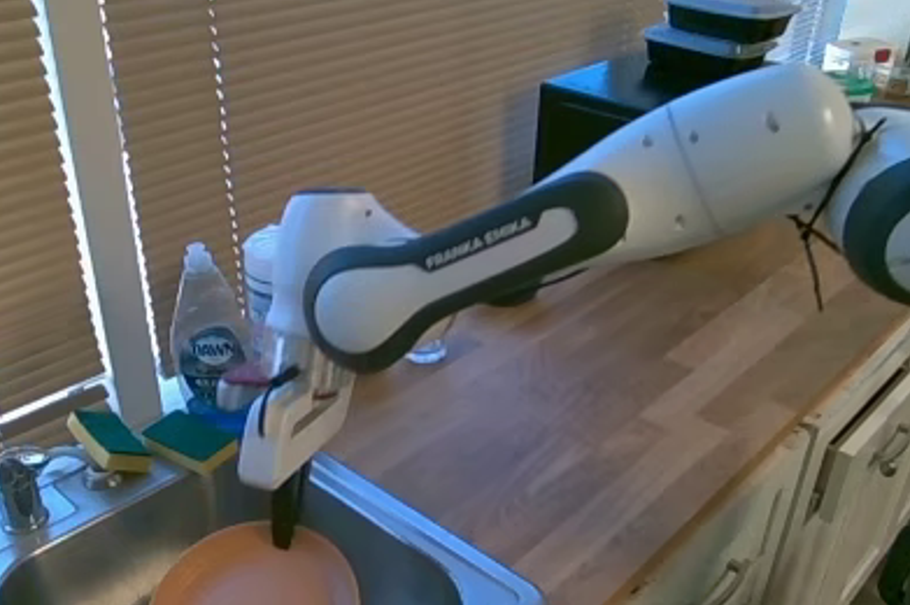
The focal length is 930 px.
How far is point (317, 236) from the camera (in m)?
0.81
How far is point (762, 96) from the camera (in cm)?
66.5
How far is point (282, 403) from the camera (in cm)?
80.8
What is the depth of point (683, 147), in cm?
68.0
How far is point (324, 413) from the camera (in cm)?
91.2
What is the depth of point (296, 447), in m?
0.85
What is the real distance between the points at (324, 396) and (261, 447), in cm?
9.1
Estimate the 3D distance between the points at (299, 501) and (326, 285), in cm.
27.8
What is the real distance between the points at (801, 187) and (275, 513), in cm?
54.6
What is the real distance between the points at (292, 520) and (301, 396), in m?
0.15
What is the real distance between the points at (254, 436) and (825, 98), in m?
0.51
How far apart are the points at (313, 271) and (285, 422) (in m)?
0.13
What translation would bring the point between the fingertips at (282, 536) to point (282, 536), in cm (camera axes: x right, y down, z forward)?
0.1, -0.2, -0.9
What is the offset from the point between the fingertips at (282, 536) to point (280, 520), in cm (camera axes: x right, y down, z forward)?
-0.1, -1.9, -1.6
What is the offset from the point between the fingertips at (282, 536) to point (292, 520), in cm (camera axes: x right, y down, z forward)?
1.1, -2.0, -2.0
